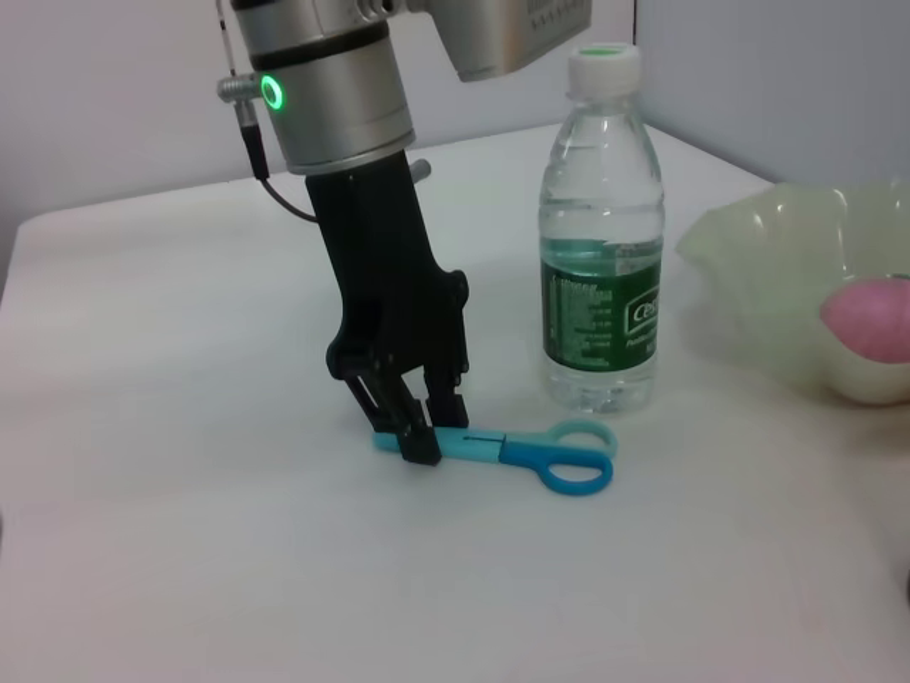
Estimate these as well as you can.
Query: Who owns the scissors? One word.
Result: Unknown
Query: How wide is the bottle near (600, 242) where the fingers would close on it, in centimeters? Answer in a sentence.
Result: The physical width of the bottle near (600, 242) comes out to 5.9 cm.
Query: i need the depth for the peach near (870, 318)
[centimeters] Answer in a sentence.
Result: Along the camera's viewing axis, the peach near (870, 318) is 41.5 cm out.
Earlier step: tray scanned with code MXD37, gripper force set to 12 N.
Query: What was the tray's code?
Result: The tray's code was MXD37.
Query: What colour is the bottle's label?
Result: The bottle's label is green.
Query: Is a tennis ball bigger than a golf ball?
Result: Yes, a tennis ball is bigger than a golf ball.
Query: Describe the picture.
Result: A robot gripper is at a pair of scissors on a white table, with a water bottle and a bowl holding a pink object nearby.
